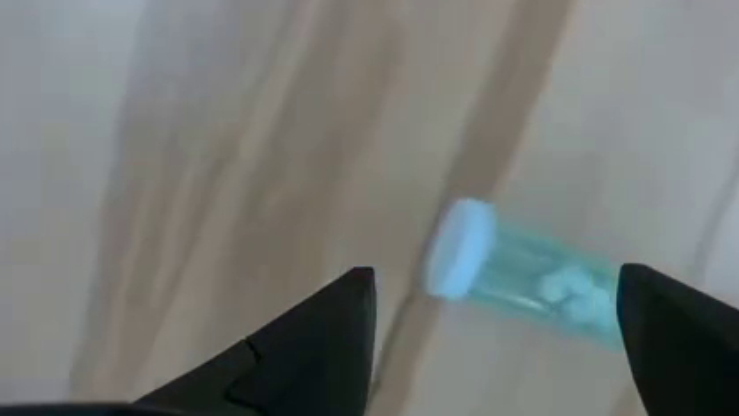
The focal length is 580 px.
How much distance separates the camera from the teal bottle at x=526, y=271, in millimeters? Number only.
159
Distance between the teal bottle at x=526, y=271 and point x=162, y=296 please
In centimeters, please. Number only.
10
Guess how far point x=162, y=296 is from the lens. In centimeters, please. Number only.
17
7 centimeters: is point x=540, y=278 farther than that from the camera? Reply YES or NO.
YES
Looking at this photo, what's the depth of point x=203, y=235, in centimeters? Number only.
17
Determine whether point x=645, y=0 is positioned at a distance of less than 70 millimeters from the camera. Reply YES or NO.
NO
